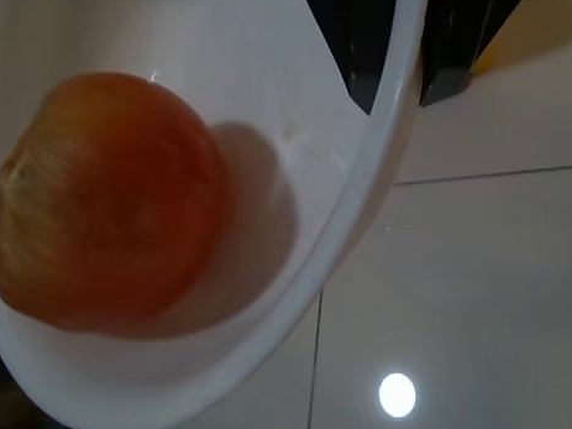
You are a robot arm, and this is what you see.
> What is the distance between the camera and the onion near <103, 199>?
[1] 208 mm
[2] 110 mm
2
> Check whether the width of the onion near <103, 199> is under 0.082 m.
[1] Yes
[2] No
1
